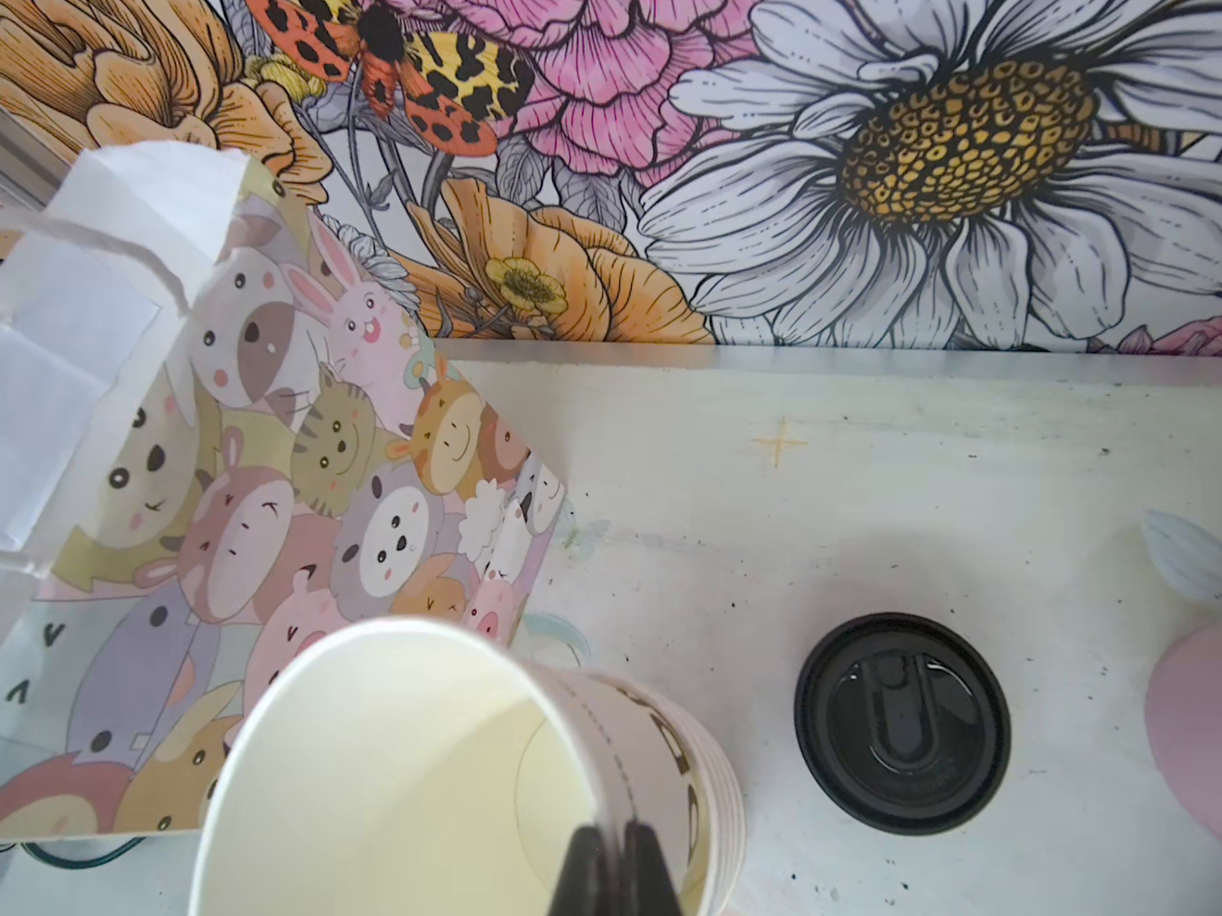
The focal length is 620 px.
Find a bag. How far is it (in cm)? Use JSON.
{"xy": [182, 461], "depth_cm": 19.3}
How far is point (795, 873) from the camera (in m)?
0.312
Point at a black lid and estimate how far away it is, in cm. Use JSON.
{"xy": [900, 712], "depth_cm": 27.2}
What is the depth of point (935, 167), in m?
0.306
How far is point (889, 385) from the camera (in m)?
0.397
